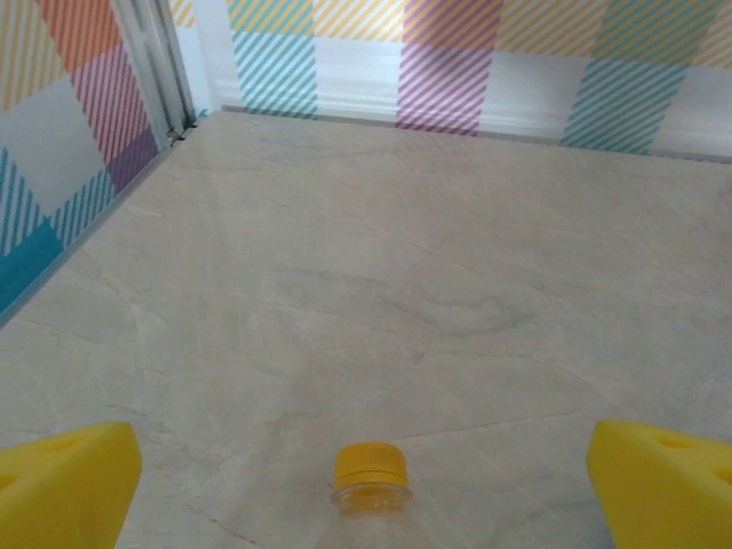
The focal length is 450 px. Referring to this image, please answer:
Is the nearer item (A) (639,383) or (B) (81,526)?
(B) (81,526)

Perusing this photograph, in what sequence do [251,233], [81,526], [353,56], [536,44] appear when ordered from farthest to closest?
[353,56]
[536,44]
[251,233]
[81,526]

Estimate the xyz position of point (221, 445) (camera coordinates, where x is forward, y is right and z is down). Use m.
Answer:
(0.224, -0.069, 0.085)

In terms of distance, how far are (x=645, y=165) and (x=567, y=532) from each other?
1.200 ft

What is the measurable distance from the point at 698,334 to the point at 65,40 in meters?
0.520

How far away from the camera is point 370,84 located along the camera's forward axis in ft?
1.520

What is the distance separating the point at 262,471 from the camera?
0.215 meters

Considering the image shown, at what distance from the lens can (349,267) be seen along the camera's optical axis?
1.044 ft

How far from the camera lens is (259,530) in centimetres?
19.7

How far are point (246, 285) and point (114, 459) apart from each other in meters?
0.223

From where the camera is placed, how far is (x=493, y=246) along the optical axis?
0.336 meters

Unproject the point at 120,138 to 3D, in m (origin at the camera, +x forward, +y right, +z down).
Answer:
(0.453, -0.243, -0.139)

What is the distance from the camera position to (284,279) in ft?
1.012

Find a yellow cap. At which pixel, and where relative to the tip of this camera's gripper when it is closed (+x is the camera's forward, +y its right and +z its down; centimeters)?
[372, 467], offset (8.2, 0.4, 3.9)

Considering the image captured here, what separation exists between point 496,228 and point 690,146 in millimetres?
261

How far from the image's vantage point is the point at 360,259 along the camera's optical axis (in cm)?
32.4

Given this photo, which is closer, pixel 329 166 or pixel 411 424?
pixel 411 424

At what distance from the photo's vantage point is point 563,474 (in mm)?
217
